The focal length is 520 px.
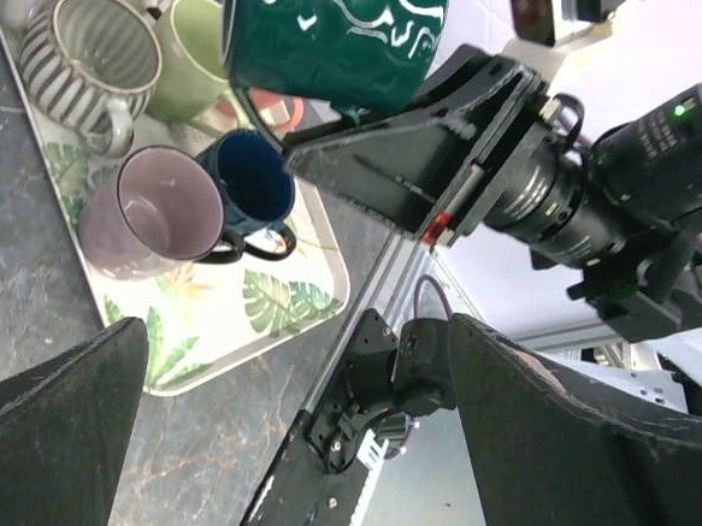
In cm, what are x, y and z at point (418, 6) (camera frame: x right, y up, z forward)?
(2.6, 10.0, 20.5)

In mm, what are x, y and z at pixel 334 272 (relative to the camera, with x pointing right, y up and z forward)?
(-22, -11, 623)

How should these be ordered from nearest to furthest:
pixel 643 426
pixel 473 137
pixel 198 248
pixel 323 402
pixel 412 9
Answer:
pixel 643 426 → pixel 412 9 → pixel 473 137 → pixel 198 248 → pixel 323 402

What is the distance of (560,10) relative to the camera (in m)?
0.259

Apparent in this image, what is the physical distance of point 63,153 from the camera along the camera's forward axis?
15.82 inches

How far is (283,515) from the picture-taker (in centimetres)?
47.4

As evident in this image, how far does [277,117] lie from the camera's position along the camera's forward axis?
20.90 inches

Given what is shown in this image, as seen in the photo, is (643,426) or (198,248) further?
(198,248)

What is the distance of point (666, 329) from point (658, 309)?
2.1 cm

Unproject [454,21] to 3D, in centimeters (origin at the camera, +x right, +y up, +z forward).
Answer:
(11.9, 28.1, 61.4)

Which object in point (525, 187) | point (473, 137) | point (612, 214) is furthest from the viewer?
point (612, 214)

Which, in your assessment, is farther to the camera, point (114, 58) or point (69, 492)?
point (114, 58)

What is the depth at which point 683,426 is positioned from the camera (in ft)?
0.251

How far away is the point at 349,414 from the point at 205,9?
1.401ft

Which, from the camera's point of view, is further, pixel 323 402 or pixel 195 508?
pixel 323 402

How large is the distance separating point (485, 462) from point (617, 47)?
0.596 metres

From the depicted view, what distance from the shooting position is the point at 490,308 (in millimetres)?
875

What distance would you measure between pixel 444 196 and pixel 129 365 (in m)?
0.187

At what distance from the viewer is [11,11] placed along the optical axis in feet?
1.147

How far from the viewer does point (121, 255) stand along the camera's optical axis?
14.33 inches

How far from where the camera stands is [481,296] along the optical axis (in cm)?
86.9

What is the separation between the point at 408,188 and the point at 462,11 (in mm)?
424

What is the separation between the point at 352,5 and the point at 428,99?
9.0 cm
